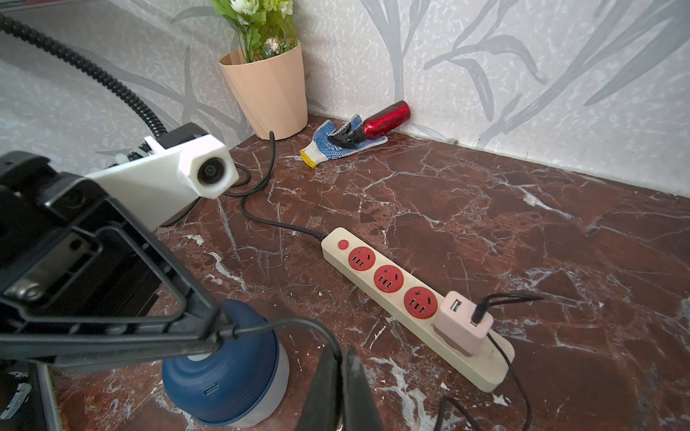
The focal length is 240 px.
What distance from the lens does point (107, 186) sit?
139 millimetres

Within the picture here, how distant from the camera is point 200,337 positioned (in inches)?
3.85

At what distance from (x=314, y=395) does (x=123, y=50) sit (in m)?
0.70

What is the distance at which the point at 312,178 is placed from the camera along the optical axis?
52.2 cm

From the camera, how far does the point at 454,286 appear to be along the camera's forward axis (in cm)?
31.7

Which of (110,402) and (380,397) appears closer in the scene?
(380,397)

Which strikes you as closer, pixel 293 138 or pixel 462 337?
pixel 462 337

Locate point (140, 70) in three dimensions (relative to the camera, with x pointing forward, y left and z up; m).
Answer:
(0.523, 0.425, 0.297)

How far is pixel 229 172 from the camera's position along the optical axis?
179mm

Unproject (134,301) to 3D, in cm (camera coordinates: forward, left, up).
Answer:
(13.1, 10.9, -4.2)

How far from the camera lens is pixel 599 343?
0.25 metres

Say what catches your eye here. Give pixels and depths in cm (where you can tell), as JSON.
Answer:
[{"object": "marble table", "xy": [485, 223], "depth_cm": 37.5}, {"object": "pink adapter", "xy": [463, 324], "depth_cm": 20.8}, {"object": "cordless meat grinder", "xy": [223, 377], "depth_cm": 18.3}, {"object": "black charging cable", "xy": [298, 323]}, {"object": "cream power strip", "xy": [392, 290], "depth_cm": 29.3}]

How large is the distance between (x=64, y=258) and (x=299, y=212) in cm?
35.6

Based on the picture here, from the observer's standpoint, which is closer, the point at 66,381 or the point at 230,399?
the point at 230,399

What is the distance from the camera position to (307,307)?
0.33 meters

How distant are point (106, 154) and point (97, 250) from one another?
588 mm

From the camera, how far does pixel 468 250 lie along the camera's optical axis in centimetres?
34.9

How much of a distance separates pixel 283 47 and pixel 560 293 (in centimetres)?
69.0
